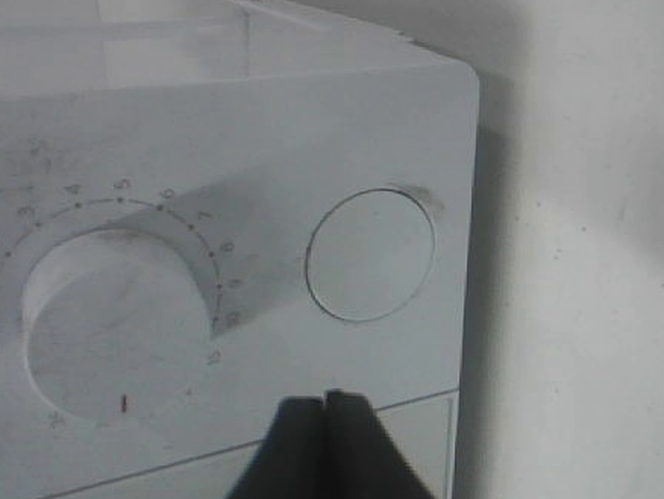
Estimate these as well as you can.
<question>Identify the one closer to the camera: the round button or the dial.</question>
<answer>The dial</answer>
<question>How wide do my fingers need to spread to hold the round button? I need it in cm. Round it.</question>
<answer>3 centimetres</answer>
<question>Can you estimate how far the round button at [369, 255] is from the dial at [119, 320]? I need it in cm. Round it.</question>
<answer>6 centimetres</answer>
